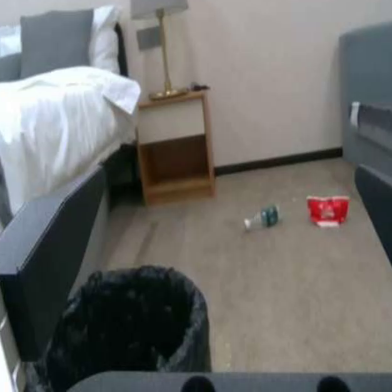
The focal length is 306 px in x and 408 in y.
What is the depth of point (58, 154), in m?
0.880
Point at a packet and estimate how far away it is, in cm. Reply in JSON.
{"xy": [328, 211], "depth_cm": 123.7}
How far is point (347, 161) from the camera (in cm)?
184.7
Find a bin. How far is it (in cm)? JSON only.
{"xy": [133, 323], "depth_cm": 58.2}
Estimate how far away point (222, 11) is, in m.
1.840
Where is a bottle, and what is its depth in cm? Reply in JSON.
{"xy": [263, 217], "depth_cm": 130.9}
